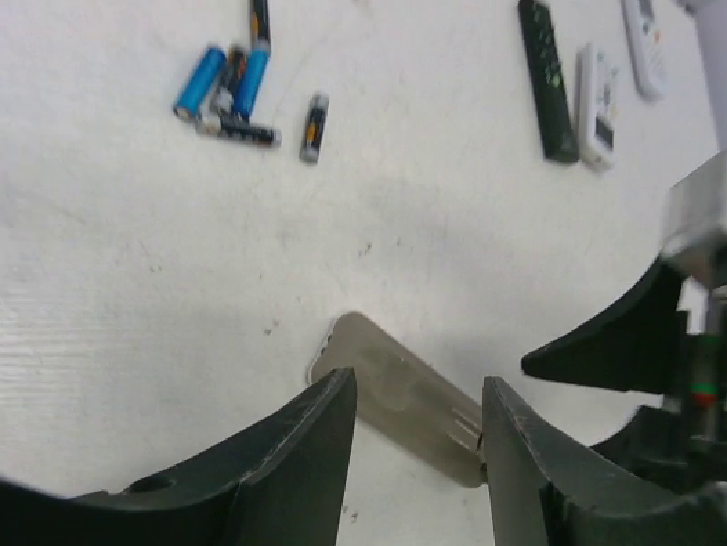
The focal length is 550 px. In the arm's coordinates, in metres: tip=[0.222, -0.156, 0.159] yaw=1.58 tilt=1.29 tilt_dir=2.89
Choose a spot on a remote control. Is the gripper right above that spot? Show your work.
Remote control: pixel (546, 82)
Spot straight below the gripper: (222, 425)
Offset right in the picture ~ 0.232 m
Offset up in the picture ~ 0.312 m
Picture right, in the arm's axes = (cos(yaw), sin(yaw)) = (cos(1.58), sin(1.58)) = (-0.009, 1.000)
Picture up, in the arm's axes = (-sin(yaw), cos(yaw)) = (-1.000, -0.009)
Move = offset right * picture right + offset up * picture up = 0.232 * (-0.009, 1.000) + 0.312 * (-1.000, -0.009) = (-0.314, 0.229) m
Target = tip + move = (0.222, -0.156) + (-0.314, 0.229) = (-0.092, 0.073) m
Distance to move = sqrt((-0.314)**2 + 0.229**2) = 0.389 m
Lined up (within 0.02 m)? 0.389 >= 0.02, so no
